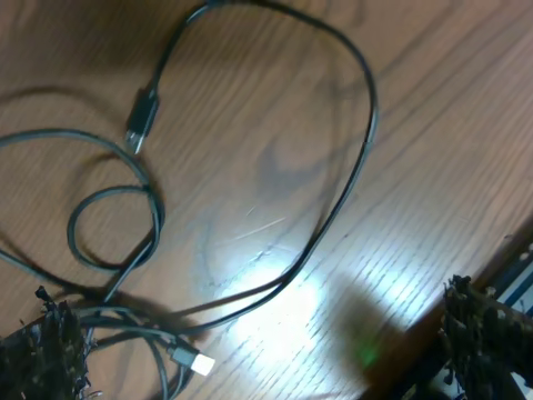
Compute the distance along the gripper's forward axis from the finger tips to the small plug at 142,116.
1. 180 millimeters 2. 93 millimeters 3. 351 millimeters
1. 180 millimeters
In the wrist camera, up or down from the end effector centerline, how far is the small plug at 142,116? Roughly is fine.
19 millimeters up
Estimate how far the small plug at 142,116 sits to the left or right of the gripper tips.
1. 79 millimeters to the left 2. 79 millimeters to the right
1. 79 millimeters to the left
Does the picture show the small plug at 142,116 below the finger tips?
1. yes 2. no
2. no
